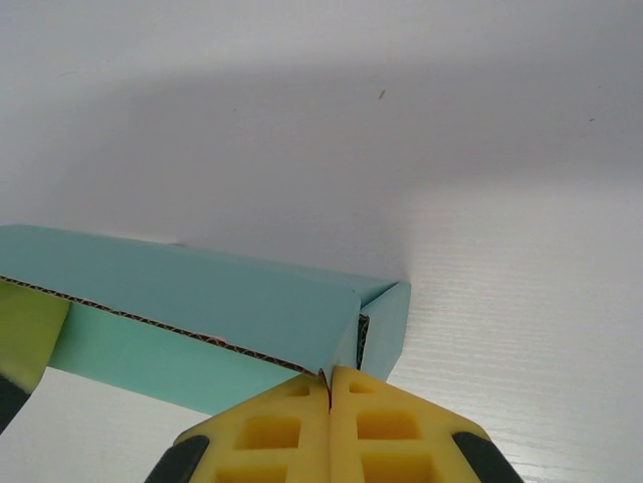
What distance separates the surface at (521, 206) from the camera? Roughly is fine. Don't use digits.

one hundred eighty-six millimetres

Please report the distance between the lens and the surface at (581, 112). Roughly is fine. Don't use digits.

one hundred seventy-eight millimetres

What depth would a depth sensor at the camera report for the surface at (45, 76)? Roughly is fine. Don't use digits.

two hundred eighty-four millimetres

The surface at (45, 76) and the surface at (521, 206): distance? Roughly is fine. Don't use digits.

three hundred thirty millimetres

